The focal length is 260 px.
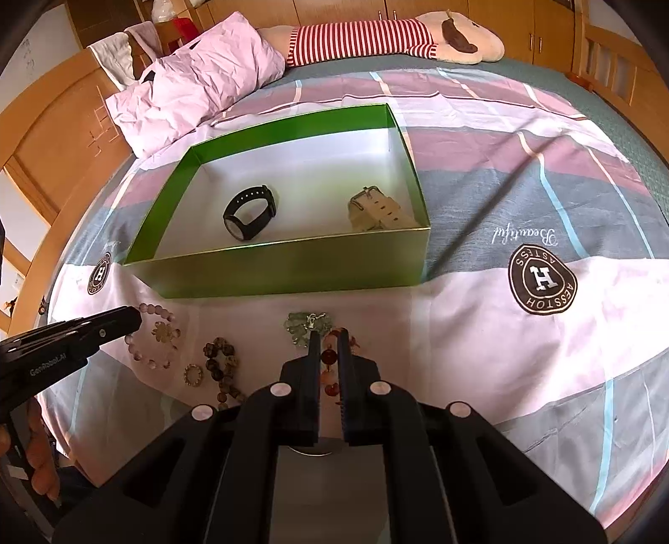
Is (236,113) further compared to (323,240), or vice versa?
(236,113)

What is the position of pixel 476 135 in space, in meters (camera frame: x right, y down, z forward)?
(0.221, -0.212, 0.317)

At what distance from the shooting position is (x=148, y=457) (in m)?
0.040

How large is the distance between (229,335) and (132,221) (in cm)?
35.3

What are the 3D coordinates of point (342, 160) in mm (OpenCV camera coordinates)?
(11, -146, 320)

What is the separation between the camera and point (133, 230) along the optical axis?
1.147 ft

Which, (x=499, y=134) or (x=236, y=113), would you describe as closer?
(x=499, y=134)

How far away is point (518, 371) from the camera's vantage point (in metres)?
0.152

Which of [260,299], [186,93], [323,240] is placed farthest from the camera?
[186,93]

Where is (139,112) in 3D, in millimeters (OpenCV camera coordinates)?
(-549, -452, 468)

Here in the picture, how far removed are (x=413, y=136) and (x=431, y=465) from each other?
390 millimetres

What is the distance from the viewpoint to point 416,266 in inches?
7.33

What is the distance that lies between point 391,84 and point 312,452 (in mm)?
658

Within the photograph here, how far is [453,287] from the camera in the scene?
0.199 m

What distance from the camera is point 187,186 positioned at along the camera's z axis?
29.7 cm

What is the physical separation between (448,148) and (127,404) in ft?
1.681

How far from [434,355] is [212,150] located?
1.193ft

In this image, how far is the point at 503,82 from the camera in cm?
42.9

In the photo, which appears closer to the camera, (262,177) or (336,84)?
(262,177)

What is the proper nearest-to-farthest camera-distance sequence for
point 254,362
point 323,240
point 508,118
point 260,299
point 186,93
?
1. point 323,240
2. point 254,362
3. point 260,299
4. point 508,118
5. point 186,93

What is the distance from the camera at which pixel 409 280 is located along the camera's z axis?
0.203 m

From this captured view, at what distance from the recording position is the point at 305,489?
0.452ft

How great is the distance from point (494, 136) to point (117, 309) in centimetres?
50.6
